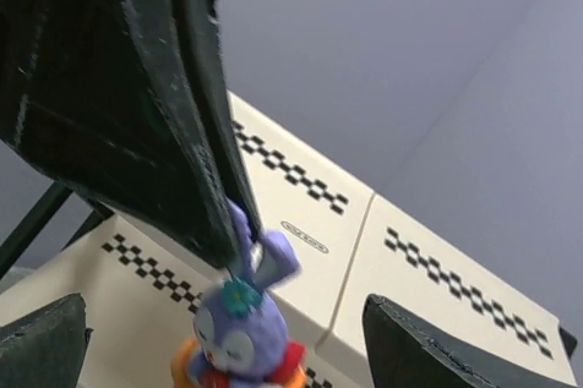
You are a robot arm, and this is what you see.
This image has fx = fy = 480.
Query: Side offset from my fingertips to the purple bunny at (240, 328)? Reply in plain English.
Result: Roughly 0.5 cm to the right.
